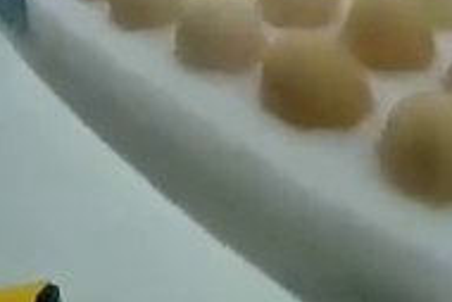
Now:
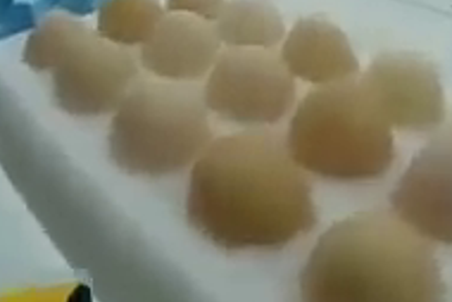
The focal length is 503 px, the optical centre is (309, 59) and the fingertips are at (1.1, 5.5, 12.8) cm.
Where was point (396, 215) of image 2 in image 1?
out of view
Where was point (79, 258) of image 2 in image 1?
[145, 162]
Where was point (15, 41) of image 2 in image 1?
out of view
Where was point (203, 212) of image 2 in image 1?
[275, 103]
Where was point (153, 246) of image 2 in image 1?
[227, 136]
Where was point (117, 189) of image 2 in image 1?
[186, 92]
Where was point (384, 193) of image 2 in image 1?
[435, 81]
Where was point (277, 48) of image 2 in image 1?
out of view
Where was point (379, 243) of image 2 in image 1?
[447, 107]
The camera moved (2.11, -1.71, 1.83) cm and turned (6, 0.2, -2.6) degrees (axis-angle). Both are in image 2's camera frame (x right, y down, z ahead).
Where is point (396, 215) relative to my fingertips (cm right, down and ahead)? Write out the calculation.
Same point in image 1: out of view, so can't triangulate
Estimated depth ≈ 17.4 cm
Right of the camera ≈ 3.2 cm
Down from the camera ≈ 5.7 cm
From the fingertips = (right, down, depth) - fingertips = (3.2, 5.7, 17.4) - (1.1, 5.5, 12.8) = (2.1, 0.2, 4.6) cm
Would the fingertips close on that exact spot? no
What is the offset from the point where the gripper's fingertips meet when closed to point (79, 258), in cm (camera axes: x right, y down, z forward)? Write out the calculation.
Same point in image 1: (145, 162)
Lens distortion: too large to triangulate
Estimated depth ≈ 17.0 cm
Right of the camera ≈ -8.9 cm
Down from the camera ≈ 7.7 cm
From the fingertips = (right, down, depth) - fingertips = (-8.9, 7.7, 17.0) - (1.1, 5.5, 12.8) = (-10.0, 2.2, 4.2) cm
Would the fingertips close on that exact spot? no
